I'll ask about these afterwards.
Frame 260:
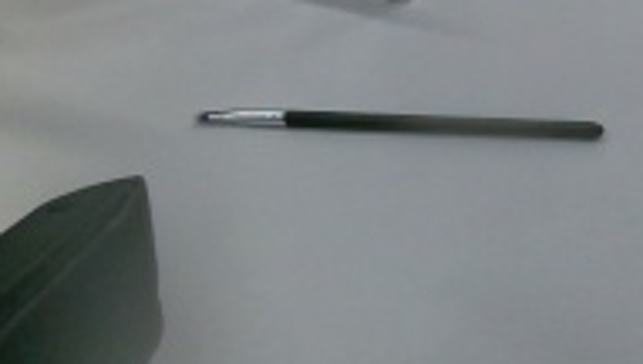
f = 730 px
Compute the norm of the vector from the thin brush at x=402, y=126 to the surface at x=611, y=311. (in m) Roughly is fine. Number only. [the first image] 0.11
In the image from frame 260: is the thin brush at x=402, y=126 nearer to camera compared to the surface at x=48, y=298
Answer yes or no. No.
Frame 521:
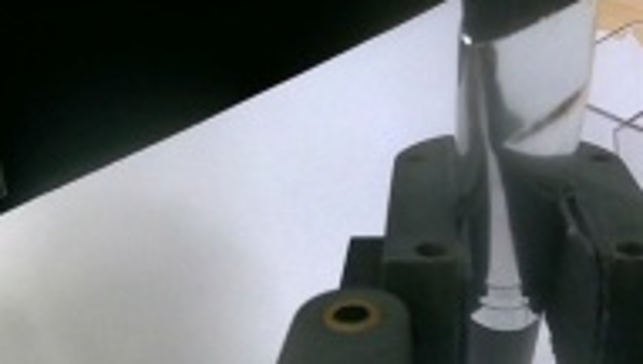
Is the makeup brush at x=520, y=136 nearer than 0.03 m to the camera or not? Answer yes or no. No.
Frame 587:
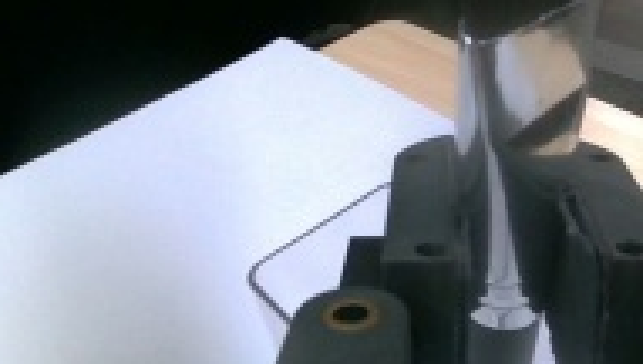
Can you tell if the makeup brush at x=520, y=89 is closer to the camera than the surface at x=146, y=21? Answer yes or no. Yes.
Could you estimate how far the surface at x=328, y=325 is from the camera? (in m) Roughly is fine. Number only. 0.07
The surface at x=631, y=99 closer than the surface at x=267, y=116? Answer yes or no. No.
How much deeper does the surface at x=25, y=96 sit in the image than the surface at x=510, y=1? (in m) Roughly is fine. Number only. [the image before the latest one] 0.67
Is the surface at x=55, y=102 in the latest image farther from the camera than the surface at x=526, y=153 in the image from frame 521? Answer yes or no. Yes.
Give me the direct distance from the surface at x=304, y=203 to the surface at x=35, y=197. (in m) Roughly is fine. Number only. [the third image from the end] 0.09
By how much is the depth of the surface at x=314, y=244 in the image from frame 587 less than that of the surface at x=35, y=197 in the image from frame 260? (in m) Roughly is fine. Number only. 0.04
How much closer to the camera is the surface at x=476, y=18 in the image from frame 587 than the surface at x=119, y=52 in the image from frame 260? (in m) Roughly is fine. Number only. 0.27
